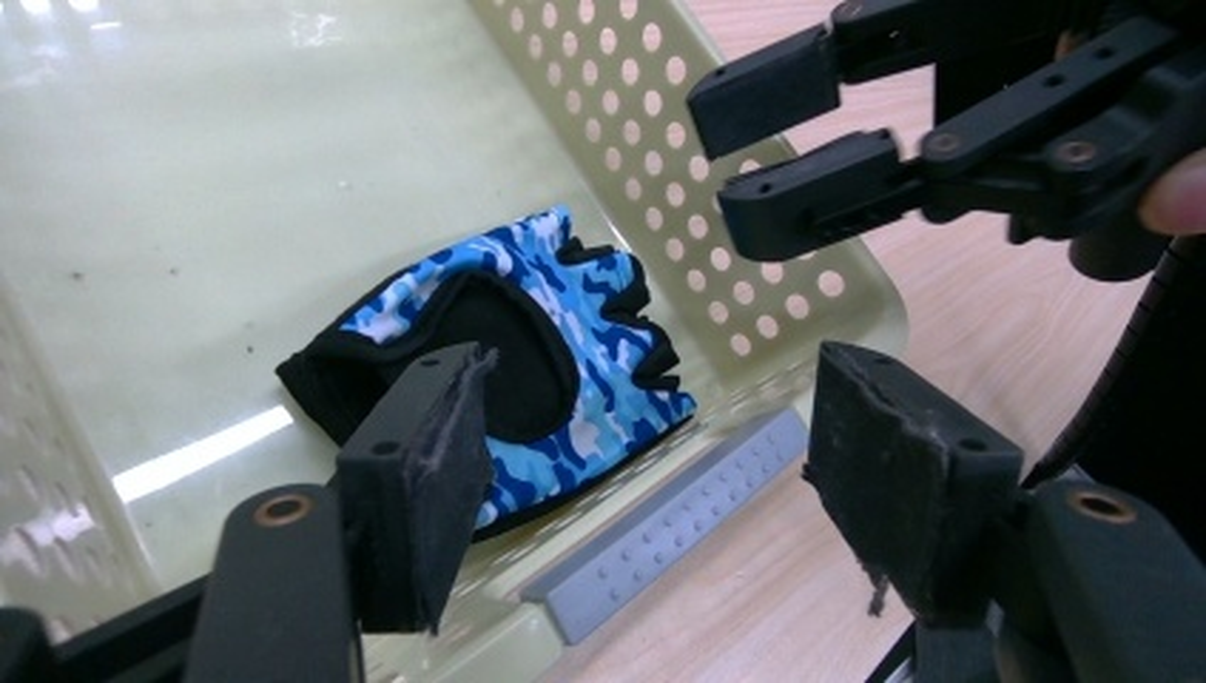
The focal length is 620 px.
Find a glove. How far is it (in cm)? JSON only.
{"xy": [521, 291], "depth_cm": 18.9}
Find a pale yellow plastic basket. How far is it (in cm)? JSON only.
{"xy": [257, 146], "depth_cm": 20.8}
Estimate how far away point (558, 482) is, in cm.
18.1
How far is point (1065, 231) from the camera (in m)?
0.122
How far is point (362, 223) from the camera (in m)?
0.213
